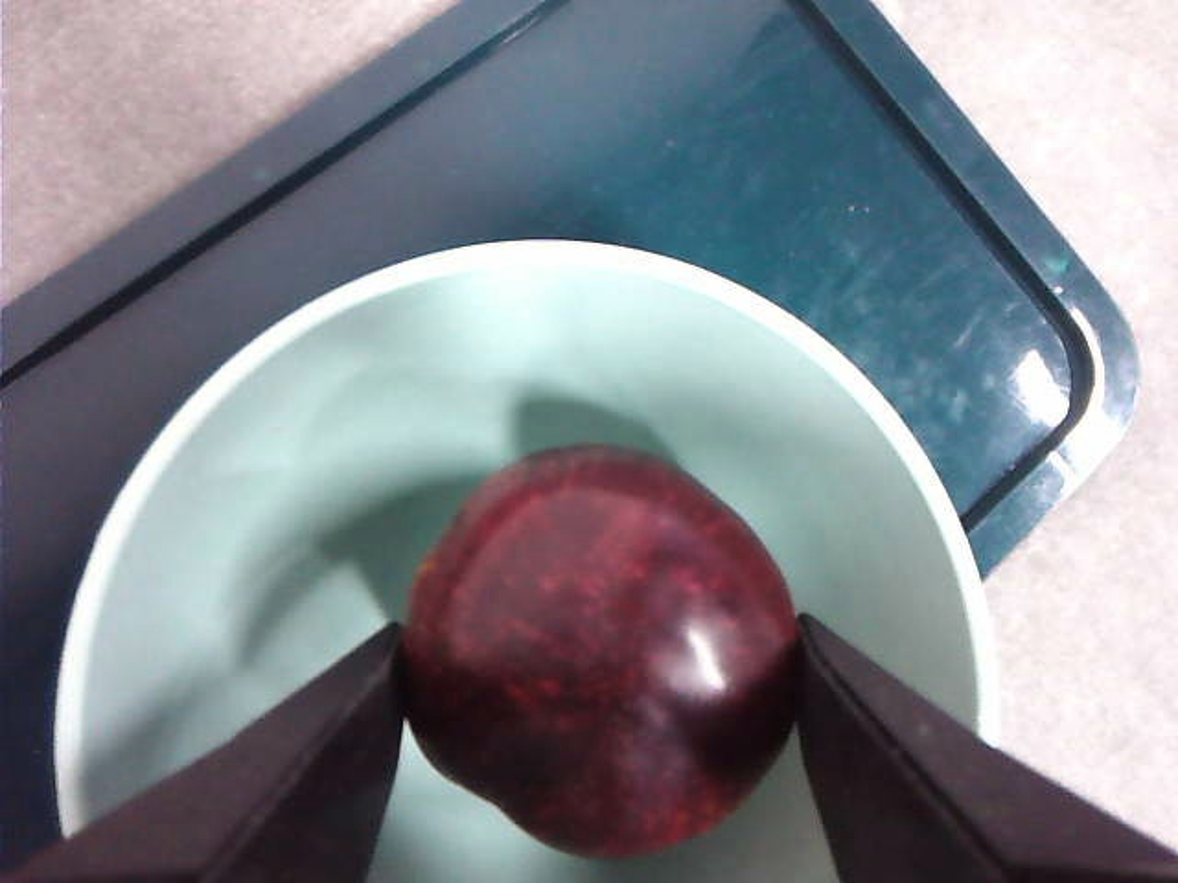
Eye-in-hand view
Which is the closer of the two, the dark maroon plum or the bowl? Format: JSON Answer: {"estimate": "dark maroon plum"}
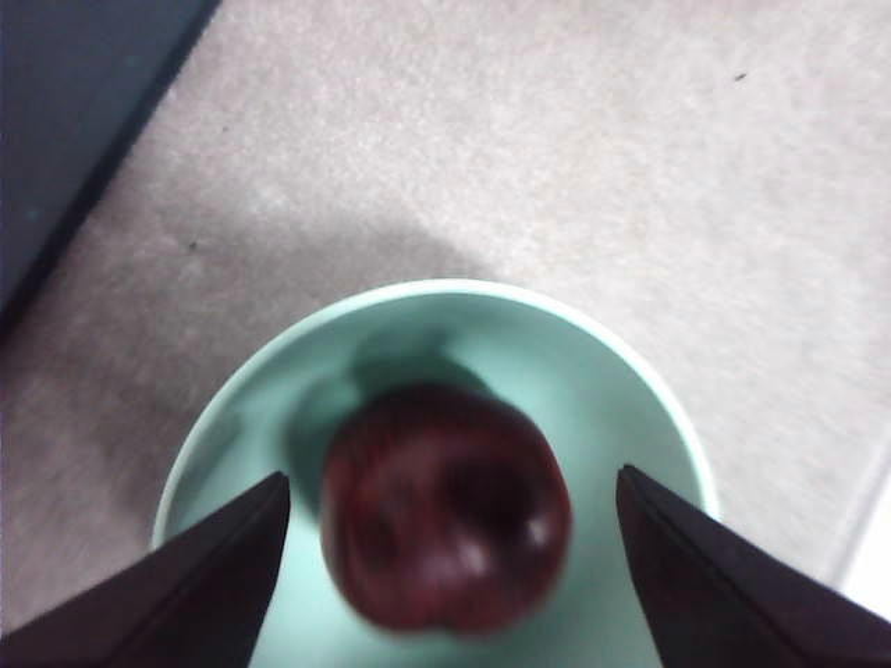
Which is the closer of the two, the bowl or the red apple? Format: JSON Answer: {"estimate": "red apple"}
